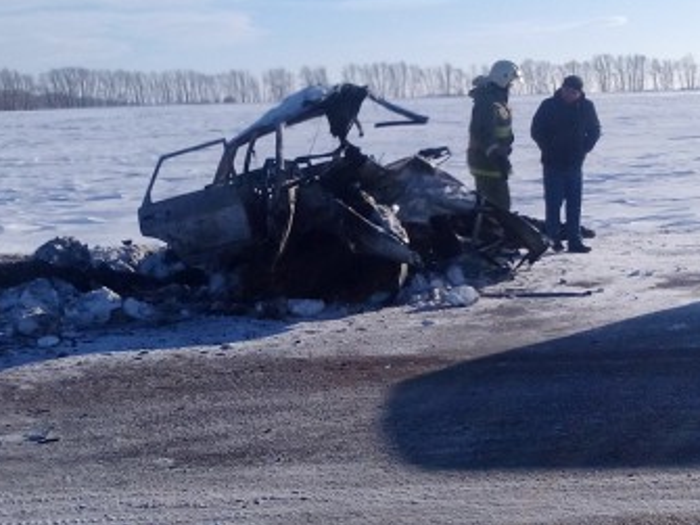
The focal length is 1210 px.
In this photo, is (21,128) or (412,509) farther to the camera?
(21,128)

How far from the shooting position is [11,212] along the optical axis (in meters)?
21.9

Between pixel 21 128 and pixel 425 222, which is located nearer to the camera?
pixel 425 222

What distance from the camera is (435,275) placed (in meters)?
11.7

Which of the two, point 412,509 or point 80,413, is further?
point 80,413

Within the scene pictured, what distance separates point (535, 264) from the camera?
13.0m

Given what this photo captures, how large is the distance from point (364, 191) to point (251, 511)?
6.25m

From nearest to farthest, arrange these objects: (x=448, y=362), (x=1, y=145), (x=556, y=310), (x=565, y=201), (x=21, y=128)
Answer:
(x=448, y=362) < (x=556, y=310) < (x=565, y=201) < (x=1, y=145) < (x=21, y=128)

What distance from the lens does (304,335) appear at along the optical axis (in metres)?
9.97

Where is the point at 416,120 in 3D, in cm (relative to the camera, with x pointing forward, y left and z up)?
(1200, -66, 140)

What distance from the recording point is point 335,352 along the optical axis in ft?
30.5

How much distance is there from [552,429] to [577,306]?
3875 millimetres

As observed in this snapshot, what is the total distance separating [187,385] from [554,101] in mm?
6874

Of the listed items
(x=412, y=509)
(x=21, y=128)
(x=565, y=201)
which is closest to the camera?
(x=412, y=509)

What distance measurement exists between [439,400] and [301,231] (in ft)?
12.5

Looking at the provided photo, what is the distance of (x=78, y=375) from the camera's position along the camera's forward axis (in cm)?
881

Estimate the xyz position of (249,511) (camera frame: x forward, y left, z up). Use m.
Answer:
(5.79, 0.48, -1.19)

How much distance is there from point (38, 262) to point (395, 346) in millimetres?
4237

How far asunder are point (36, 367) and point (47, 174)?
22.0 meters

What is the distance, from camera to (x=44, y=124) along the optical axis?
60664mm

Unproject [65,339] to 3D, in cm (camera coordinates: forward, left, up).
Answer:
(1000, 236, -64)

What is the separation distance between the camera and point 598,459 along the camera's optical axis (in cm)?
638

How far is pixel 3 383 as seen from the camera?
8.62m
